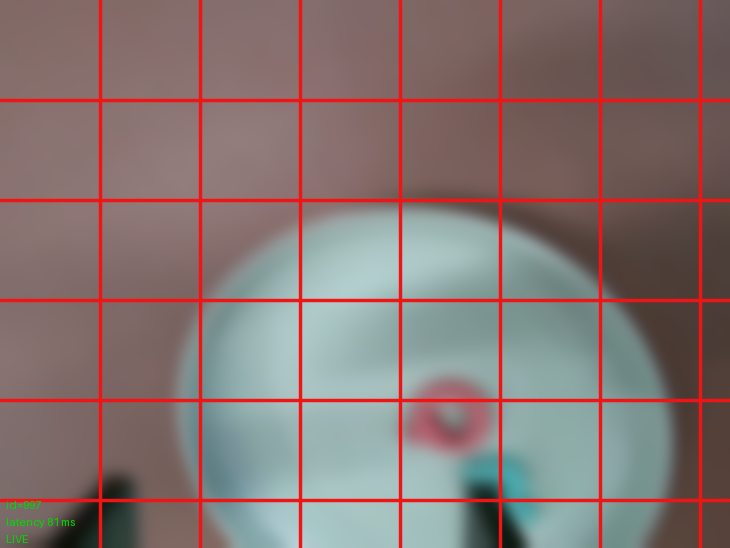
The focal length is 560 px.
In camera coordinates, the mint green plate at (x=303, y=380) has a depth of 25.3 cm.
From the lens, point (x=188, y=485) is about 28.5 cm away.
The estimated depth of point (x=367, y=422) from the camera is 25.3 cm.
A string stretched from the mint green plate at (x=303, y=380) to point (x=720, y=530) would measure 19.3 cm.
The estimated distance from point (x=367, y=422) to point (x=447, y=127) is 13.2 cm.
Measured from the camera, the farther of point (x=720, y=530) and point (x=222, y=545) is point (x=222, y=545).
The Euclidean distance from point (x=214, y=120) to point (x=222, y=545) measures 22.1 cm.
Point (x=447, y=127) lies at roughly 21.9 cm from the camera.
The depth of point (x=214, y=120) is 23.3 cm.
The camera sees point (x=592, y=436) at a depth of 23.3 cm.
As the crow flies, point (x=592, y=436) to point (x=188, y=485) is 20.0 cm.
